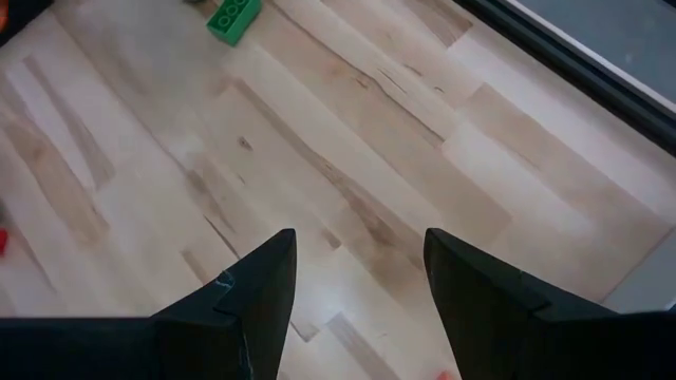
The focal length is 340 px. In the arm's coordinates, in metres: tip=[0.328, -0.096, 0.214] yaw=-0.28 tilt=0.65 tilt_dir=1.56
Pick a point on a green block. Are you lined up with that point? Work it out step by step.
Green block: pixel (230, 20)
Where the gripper would land, going straight down: (394, 268)
Offset right in the image ≈ -0.176 m
Offset up in the image ≈ 0.278 m
Image right, in the arm's axes = (cos(yaw), sin(yaw)) = (cos(-0.28), sin(-0.28)) = (0.961, -0.276)
Image up, in the arm's axes = (-sin(yaw), cos(yaw)) = (0.276, 0.961)
Move = offset right × image right + offset up × image up = -0.176 × (0.961, -0.276) + 0.278 × (0.276, 0.961) = (-0.092, 0.316) m
Target = tip + move = (0.328, -0.096) + (-0.092, 0.316) = (0.236, 0.220) m
Length of the move = √((-0.092)² + 0.316²) = 0.329 m
Lined up (within 0.02 m)? 0.329 ≥ 0.02, so no
